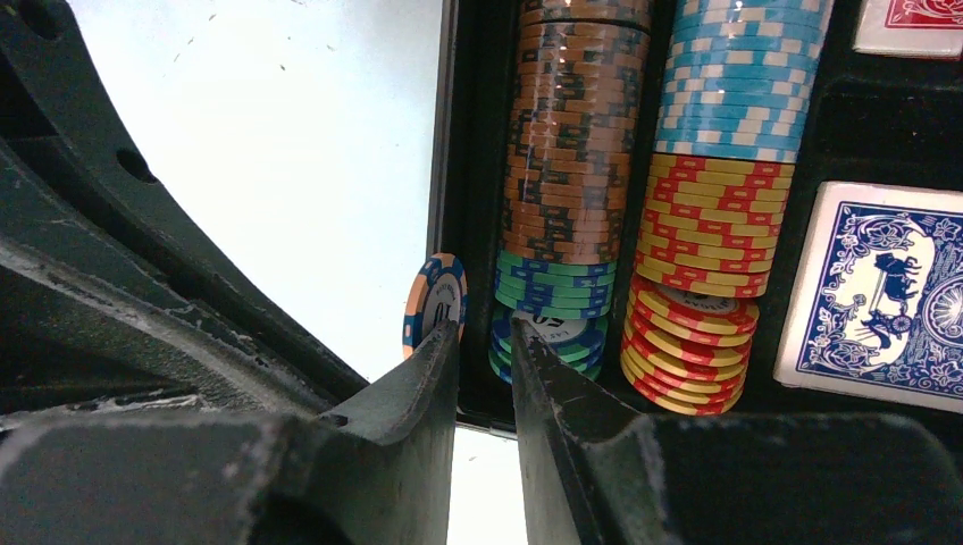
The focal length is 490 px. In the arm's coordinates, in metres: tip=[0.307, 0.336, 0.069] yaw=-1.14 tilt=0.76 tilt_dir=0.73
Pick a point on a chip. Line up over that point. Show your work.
Chip: pixel (440, 286)
Where the gripper would land: (497, 317)
Gap right in the image ≈ -0.011 m
Gap up in the image ≈ 0.015 m
Image right, in the arm's axes = (cos(yaw), sin(yaw)) = (cos(-1.14), sin(-1.14)) = (0.418, -0.909)
Image up, in the arm's axes = (-sin(yaw), cos(yaw)) = (0.909, 0.418)
Move = gap right × image right + gap up × image up = -0.011 × (0.418, -0.909) + 0.015 × (0.909, 0.418) = (0.009, 0.016) m
Goal = tip + move = (0.307, 0.336) + (0.009, 0.016) = (0.316, 0.352) m
Distance to move = √(0.009² + 0.016²) = 0.018 m
Lined up before moving (within 0.02 m)? 0.018 < 0.02, so yes
